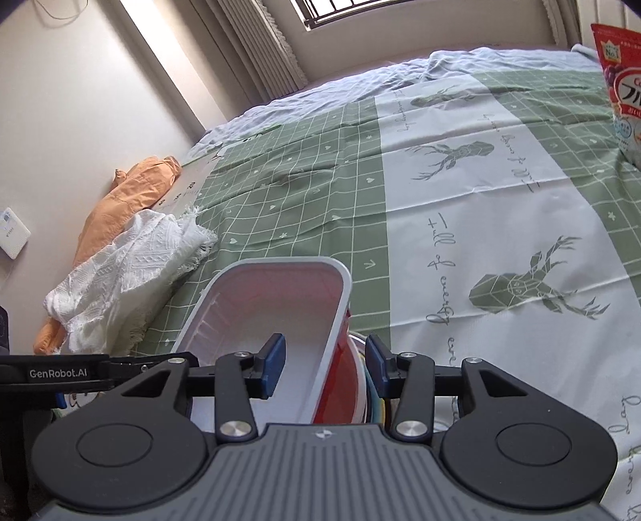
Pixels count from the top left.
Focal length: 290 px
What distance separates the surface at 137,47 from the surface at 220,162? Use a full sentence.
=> The distance from the surface at 137,47 to the surface at 220,162 is 115.5 cm.
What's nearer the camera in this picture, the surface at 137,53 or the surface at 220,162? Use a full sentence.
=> Depth-wise, of the surface at 137,53 and the surface at 220,162, the nearer is the surface at 220,162.
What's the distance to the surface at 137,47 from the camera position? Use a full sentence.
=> The depth of the surface at 137,47 is 108.3 cm.
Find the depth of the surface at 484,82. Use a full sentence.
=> The range from the camera to the surface at 484,82 is 61.0 cm.
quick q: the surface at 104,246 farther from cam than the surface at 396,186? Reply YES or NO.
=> YES
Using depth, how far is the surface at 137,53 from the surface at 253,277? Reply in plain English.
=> Straight-line distance, the surface at 137,53 to the surface at 253,277: 182.8 cm.
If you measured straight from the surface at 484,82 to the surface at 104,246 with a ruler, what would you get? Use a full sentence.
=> Taking depth into account, the surface at 484,82 and the surface at 104,246 are 127.7 cm apart.
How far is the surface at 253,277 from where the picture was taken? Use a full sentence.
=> In this image, the depth of the surface at 253,277 is roughly 20.3 cm.
